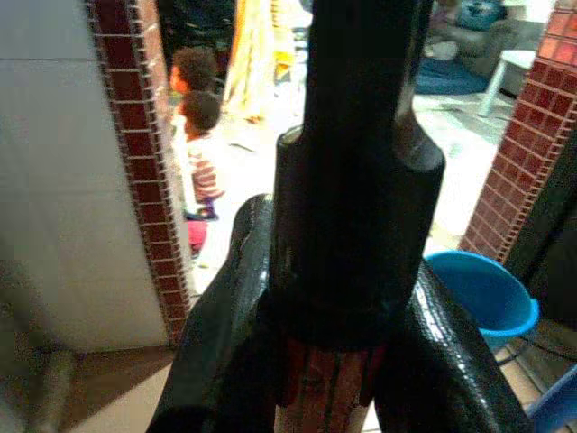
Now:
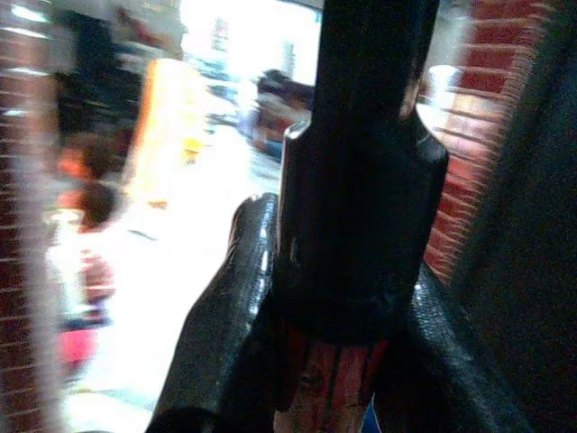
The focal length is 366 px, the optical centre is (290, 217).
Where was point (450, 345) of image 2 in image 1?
on the gripper
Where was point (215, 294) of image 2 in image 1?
on the gripper
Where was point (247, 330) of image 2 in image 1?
on the gripper
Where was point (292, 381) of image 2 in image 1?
on the gripper
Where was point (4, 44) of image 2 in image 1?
out of view
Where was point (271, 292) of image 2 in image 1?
on the gripper
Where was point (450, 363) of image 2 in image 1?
on the gripper
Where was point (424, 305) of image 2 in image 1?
on the gripper
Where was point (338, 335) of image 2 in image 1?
on the gripper
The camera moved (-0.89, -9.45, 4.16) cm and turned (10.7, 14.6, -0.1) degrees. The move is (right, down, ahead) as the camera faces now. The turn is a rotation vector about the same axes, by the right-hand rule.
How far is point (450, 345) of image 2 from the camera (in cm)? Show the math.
Same point in image 1: it moves with the camera, so can't triangulate
Estimated depth ≈ 5.6 cm
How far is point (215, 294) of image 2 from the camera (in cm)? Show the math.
Same point in image 1: it moves with the camera, so can't triangulate
Estimated depth ≈ 6.1 cm
